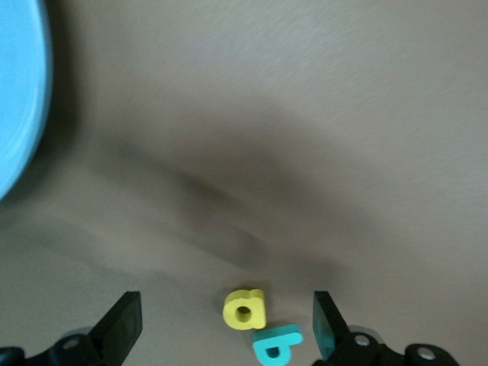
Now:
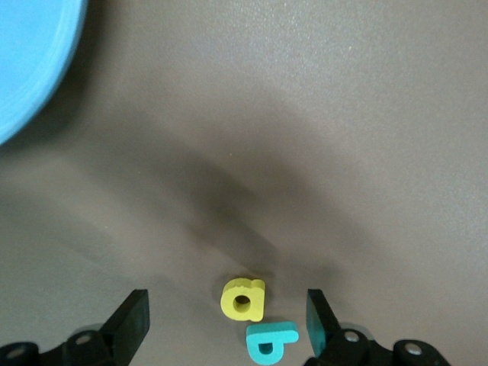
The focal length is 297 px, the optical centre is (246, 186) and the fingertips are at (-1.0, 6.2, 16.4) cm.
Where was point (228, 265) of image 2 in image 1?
[227, 279]
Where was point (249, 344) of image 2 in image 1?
[256, 350]
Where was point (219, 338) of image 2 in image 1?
[226, 347]
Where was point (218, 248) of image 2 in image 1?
[216, 262]
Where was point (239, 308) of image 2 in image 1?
[242, 318]
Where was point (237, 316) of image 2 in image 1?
[241, 326]
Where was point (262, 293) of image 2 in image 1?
[261, 302]
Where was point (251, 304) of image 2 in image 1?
[252, 314]
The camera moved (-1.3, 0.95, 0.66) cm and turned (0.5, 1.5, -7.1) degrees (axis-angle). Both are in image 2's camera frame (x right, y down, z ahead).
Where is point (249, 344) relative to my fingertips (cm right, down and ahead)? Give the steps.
Same point in image 1: (256, 350)
Lens distortion: small
With the camera's turn undone = (256, 350) rotated by (-0.5, -1.5, 7.1) degrees = (228, 353)
Parallax in x = 228 - 249 = -21 px
Pixels from centre = 228 - 246 = -18 px
Depth = (focal length * move right - pixels from centre * move ahead) / parallax = (297 * (-1.3) - (-18) * 0.66) / (-21) = (-386.1 - (-11.88)) / (-21) = -374.22 / (-21) = 17.8 cm
Right of the camera = (x - centre x) * depth / focal length = (249 - 246) * 17.8 / 297 = 0.2 cm
Down from the camera = (y - centre y) * depth / focal length = (344 - 186) * 17.8 / 297 = 9.5 cm
From the fingertips = (right, down, depth) - fingertips = (0.2, 9.5, 17.8) - (-1.0, 6.2, 16.4) = (1.2, 3.3, 1.4) cm
Between the fingers? no
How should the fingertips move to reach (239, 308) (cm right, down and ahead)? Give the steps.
Same point in image 1: (242, 318)
Lens distortion: small
With the camera's turn undone = (242, 318) rotated by (-0.5, -1.5, 7.1) degrees = (218, 319)
Parallax in x = 218 - 239 = -21 px
Pixels from centre = 218 - 246 = -28 px
Depth = (focal length * move right - pixels from centre * move ahead) / parallax = (297 * (-1.3) - (-28) * 0.66) / (-21) = (-386.1 - (-18.48)) / (-21) = -367.62 / (-21) = 17.5 cm
Right of the camera = (x - centre x) * depth / focal length = (239 - 246) * 17.5 / 297 = -0.4 cm
Down from the camera = (y - centre y) * depth / focal length = (308 - 186) * 17.5 / 297 = 7.2 cm
From the fingertips = (right, down, depth) - fingertips = (-0.4, 7.2, 17.5) - (-1.0, 6.2, 16.4) = (0.6, 1.0, 1.1) cm
Between the fingers? maybe
